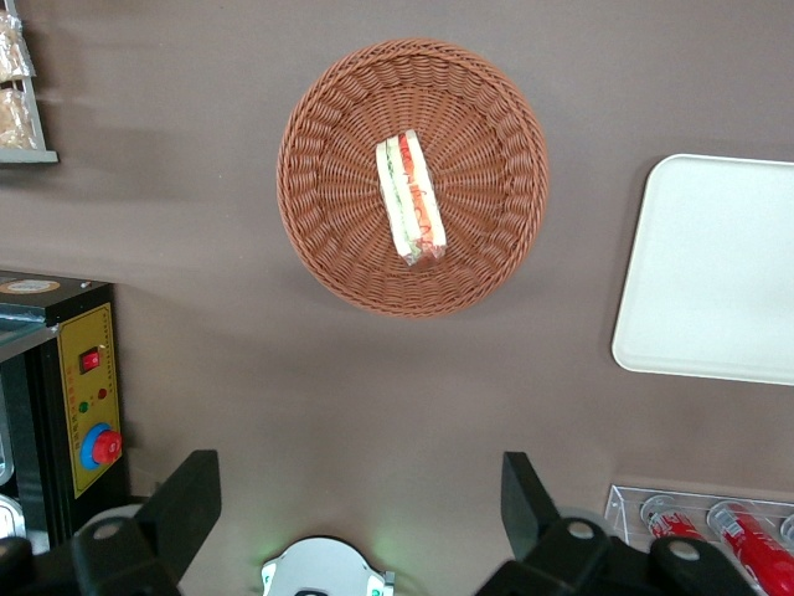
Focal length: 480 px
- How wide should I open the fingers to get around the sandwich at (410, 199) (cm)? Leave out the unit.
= 5.0
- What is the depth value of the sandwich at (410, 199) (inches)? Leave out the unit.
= 19.1
